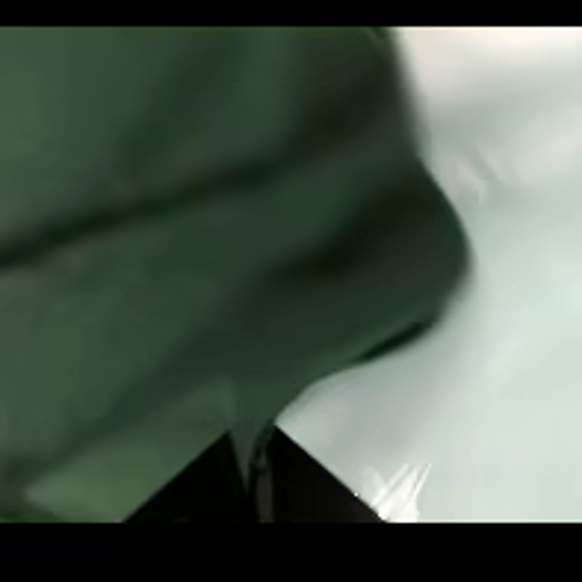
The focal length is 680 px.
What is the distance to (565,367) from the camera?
205 millimetres

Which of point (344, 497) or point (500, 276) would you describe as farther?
point (500, 276)

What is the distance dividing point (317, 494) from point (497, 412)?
100 millimetres

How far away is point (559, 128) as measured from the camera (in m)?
0.185

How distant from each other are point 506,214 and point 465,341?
1.72 inches

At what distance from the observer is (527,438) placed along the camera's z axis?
0.720 feet

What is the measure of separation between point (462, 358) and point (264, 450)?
0.263ft

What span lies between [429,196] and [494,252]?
2.5cm

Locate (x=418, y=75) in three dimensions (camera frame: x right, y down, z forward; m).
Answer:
(0.036, -0.062, 0.199)

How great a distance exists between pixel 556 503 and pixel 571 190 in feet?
0.330

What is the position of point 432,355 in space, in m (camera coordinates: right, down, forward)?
(0.047, 0.022, 0.227)

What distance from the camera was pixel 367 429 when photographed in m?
0.253

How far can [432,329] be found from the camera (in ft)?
0.735

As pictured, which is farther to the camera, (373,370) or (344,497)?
(373,370)

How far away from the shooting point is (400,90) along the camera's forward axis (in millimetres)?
203

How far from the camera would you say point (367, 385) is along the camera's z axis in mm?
245

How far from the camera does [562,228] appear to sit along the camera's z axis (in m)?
0.192

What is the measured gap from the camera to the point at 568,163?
0.610 ft

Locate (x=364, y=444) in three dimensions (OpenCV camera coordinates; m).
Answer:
(0.028, 0.058, 0.256)

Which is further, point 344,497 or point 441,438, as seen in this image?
point 441,438
